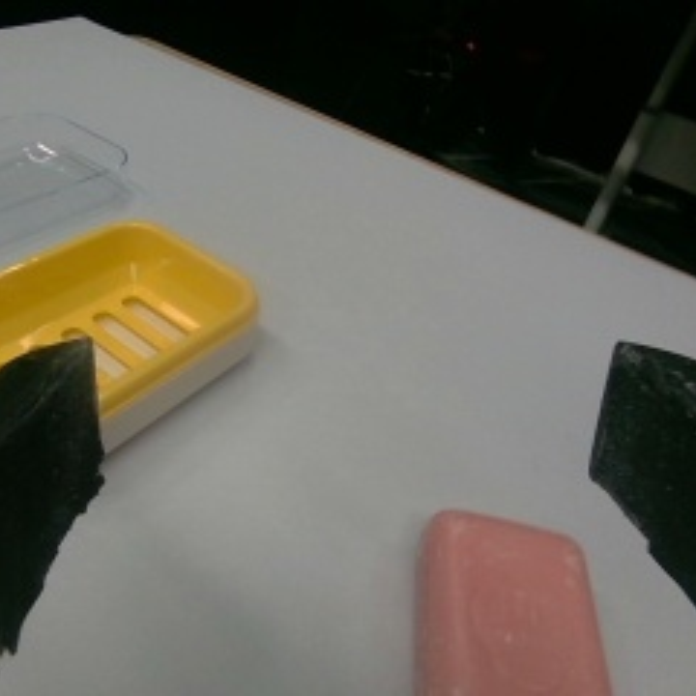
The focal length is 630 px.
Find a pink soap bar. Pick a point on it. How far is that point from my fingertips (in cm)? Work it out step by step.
Where the fingertips would meet: at (333, 384), depth ≈ 11.2 cm
Pink soap bar: at (508, 633), depth ≈ 18.2 cm
Forward = object depth - fingertip depth = 18.2 - 11.2 = 7.0 cm
Right of the fingertips ≈ 5.7 cm
Down from the fingertips ≈ 7.7 cm
Total distance = √(forward² + right² + down²) = √(7.0² + 5.7² + 7.7²) = 11.9 cm
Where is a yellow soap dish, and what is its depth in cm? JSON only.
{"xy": [129, 288], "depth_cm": 30.9}
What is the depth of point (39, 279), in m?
0.282
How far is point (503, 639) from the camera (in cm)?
18.1
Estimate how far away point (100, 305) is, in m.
0.297
